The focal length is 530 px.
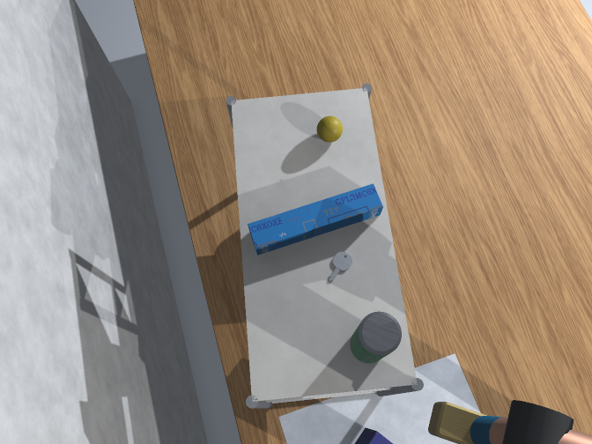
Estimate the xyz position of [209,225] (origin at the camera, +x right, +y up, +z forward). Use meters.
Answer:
(-0.203, -0.009, 1.235)

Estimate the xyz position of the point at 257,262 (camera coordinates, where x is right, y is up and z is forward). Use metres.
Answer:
(-0.059, -0.063, 0.816)

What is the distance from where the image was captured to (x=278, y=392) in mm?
752

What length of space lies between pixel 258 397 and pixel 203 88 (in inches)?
34.32

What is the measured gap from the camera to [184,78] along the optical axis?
4.500 ft

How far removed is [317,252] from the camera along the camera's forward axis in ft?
2.693

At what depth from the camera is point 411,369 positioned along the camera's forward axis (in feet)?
2.496

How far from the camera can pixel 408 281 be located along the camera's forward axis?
1186 millimetres

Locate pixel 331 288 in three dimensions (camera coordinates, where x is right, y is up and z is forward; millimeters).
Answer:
(54, -101, 802)

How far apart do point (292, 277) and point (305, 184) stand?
15.5cm

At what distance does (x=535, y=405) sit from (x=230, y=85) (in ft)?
3.518

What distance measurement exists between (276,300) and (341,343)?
0.115 meters

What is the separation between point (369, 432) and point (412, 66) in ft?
2.966

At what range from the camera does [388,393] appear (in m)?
0.973

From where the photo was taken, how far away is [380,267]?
2.664ft

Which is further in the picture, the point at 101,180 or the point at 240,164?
the point at 101,180

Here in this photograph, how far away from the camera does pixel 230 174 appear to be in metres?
1.279

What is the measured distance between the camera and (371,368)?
2.500 feet

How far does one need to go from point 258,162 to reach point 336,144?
13.4 cm
